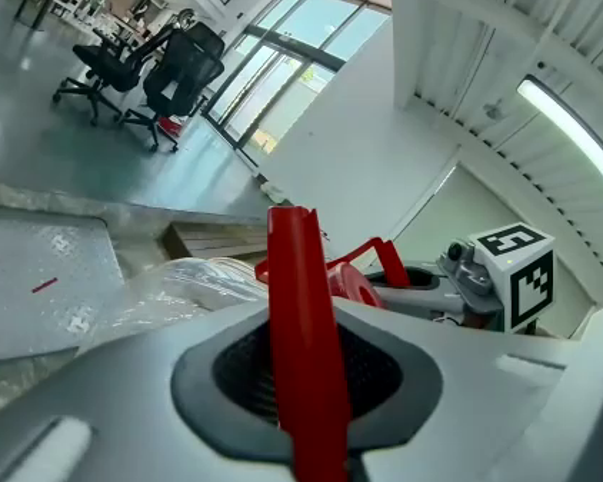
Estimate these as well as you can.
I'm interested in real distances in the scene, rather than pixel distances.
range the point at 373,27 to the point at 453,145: 10 feet
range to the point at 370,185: 10 feet
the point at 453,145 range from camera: 8 feet
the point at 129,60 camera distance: 3 feet
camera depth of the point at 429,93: 7 feet
